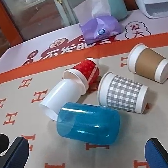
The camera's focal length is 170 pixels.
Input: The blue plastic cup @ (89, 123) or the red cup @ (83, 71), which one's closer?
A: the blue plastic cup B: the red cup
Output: A
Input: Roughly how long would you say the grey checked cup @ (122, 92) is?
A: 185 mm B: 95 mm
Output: B
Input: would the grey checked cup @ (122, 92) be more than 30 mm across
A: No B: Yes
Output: B
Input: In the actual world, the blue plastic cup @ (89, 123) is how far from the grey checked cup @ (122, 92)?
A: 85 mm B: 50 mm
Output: A
